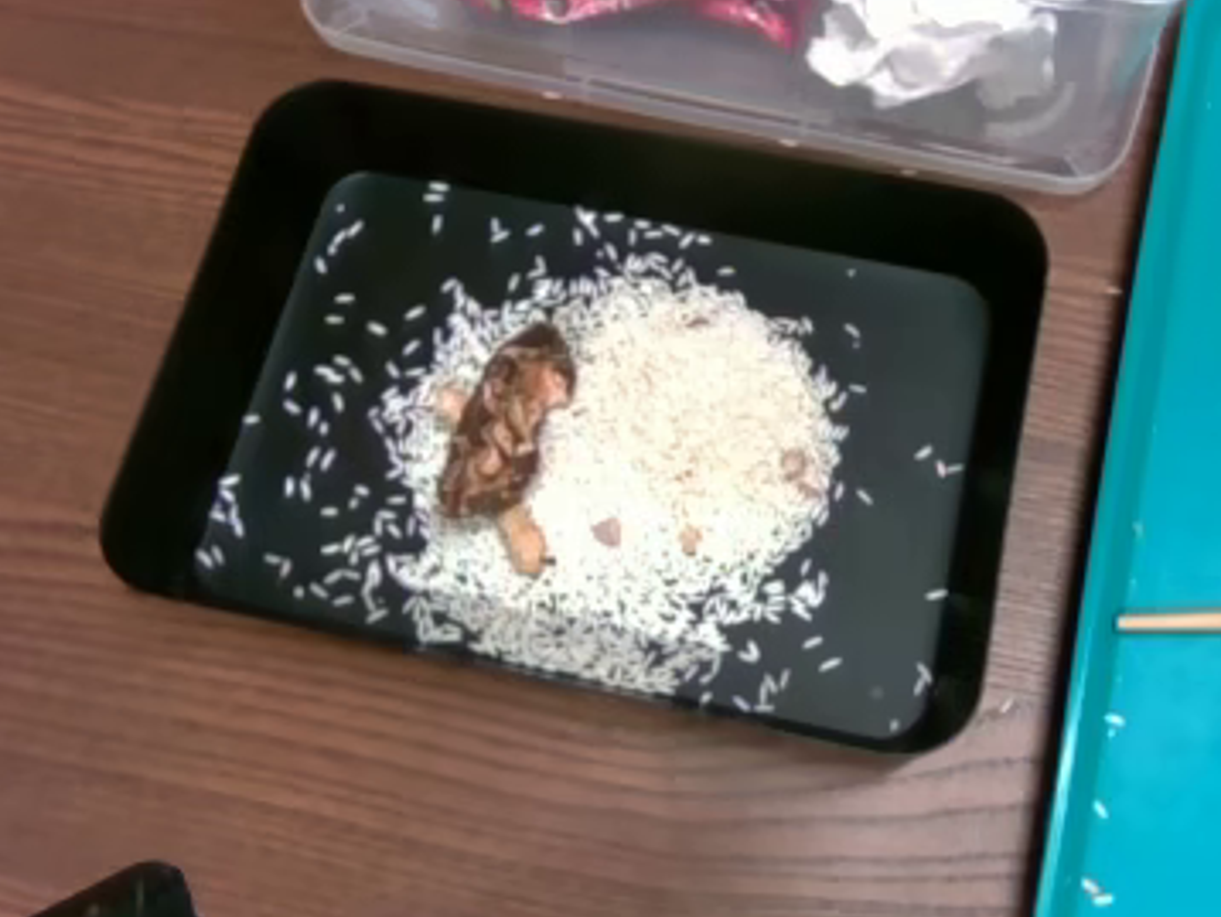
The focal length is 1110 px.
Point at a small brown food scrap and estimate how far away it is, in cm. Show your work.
Pixel: (530, 380)
Opposite edges: (466, 516), (549, 326)
Apparent span = √((549 − 466)² + (516 − 326)²) = 207 px
True span ≈ 7.1 cm
Depth = focal length × true span ÷ apparent span = 1110 × 7.1 ÷ 207 = 38.1 cm
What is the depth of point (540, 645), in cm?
35.7
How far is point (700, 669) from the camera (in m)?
0.354
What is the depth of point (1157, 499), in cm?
36.6
